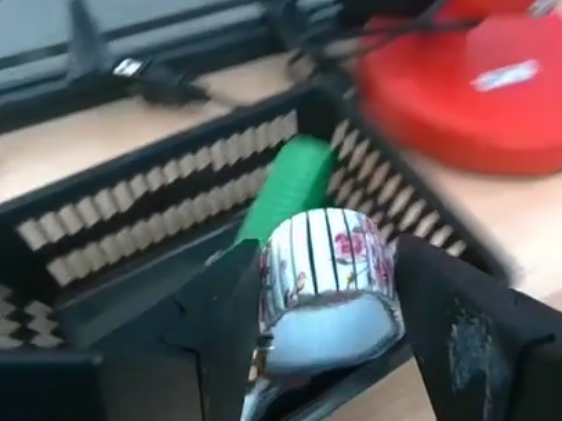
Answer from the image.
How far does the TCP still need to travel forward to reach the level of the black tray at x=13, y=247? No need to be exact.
5cm ahead.
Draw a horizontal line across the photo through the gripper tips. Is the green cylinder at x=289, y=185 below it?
No.
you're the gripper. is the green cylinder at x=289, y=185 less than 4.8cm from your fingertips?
No
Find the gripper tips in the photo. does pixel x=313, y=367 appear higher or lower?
Pixel x=313, y=367 is lower in the photo.
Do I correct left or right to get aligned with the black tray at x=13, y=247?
Looks like left.
